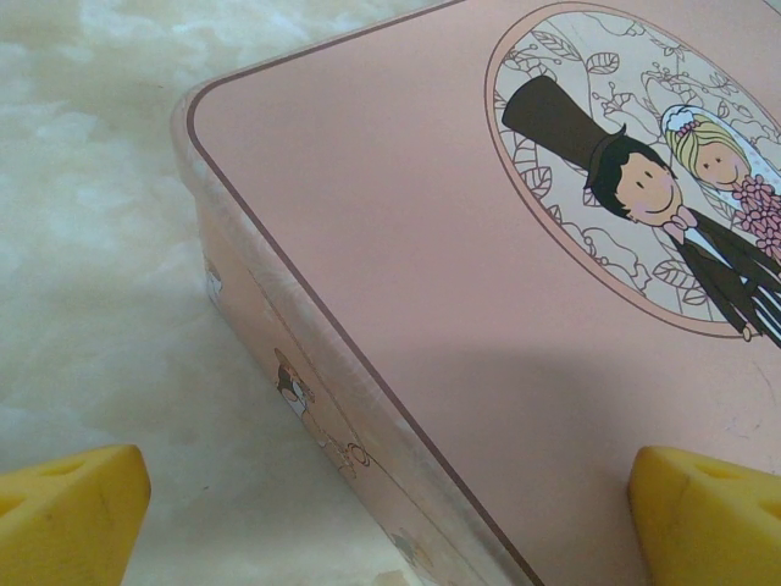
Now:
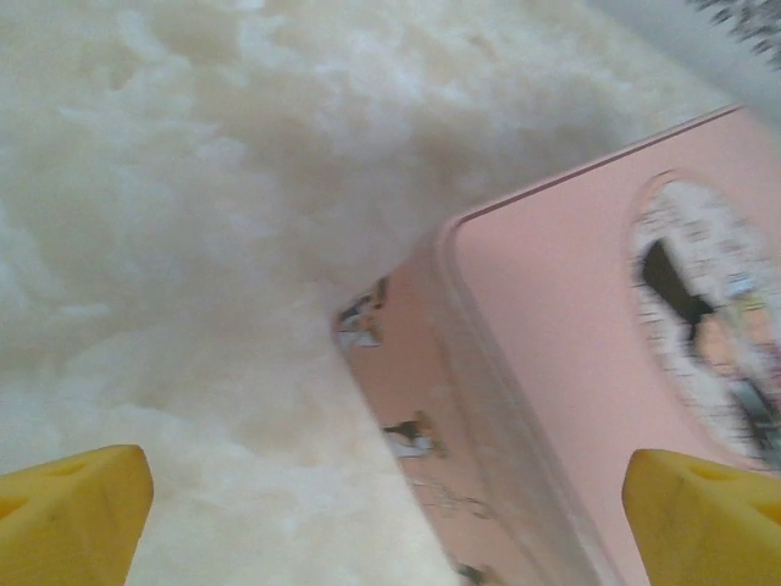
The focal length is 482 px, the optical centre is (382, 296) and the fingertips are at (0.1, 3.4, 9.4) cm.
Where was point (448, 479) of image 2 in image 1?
[328, 426]
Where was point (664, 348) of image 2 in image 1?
[554, 199]
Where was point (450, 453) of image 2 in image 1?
[312, 391]
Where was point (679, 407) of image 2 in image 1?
[594, 269]
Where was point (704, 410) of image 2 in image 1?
[633, 269]
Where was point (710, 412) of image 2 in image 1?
[644, 270]
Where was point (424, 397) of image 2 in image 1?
[267, 327]
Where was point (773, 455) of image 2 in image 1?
[758, 317]
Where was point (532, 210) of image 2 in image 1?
[324, 66]
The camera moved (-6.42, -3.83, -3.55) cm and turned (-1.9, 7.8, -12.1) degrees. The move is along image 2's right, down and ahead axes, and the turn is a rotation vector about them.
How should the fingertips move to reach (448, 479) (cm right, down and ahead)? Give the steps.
In image 1: (328, 426)
Lens distortion: small
Corrected for the turn = (328, 426) rotated by (1.9, -7.8, 12.1) degrees = (236, 391)
Parallax in x = 236 - 448 = -212 px
Pixels from centre = 236 - 382 = -146 px
Depth = (focal length * move right - pixels from centre * move ahead) / parallax = (482 * (-6.42) - (-146) * (-3.55)) / (-212) = (-3094.44 - 518.3) / (-212) = -3612.74 / (-212) = 17.0 cm
Right of the camera = (x - centre x) * depth / focal length = (448 - 382) * 17.0 / 482 = 2.3 cm
Down from the camera = (y - centre y) * depth / focal length = (479 - 296) * 17.0 / 482 = 6.5 cm
Offset = (right, down, depth) - fingertips = (2.3, 6.5, 17.0) - (0.1, 3.4, 9.4) = (2.2, 3.1, 7.6) cm
If I closed now, would that point be between the fingertips? no
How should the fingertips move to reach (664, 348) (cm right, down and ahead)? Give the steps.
In image 1: (554, 199)
Lens distortion: small
Corrected for the turn = (554, 199) rotated by (1.9, -7.8, 12.1) degrees = (502, 217)
Parallax in x = 502 - 664 = -162 px
Pixels from centre = 502 - 382 = 120 px
Depth = (focal length * move right - pixels from centre * move ahead) / parallax = (482 * (-6.42) - 120 * (-3.55)) / (-162) = (-3094.44 - (-426)) / (-162) = -2668.44 / (-162) = 16.5 cm
Right of the camera = (x - centre x) * depth / focal length = (664 - 382) * 16.5 / 482 = 9.7 cm
Down from the camera = (y - centre y) * depth / focal length = (348 - 296) * 16.5 / 482 = 1.8 cm
Offset = (right, down, depth) - fingertips = (9.7, 1.8, 16.5) - (0.1, 3.4, 9.4) = (9.6, -1.6, 7.1) cm
If I closed now, would that point be between the fingertips? no
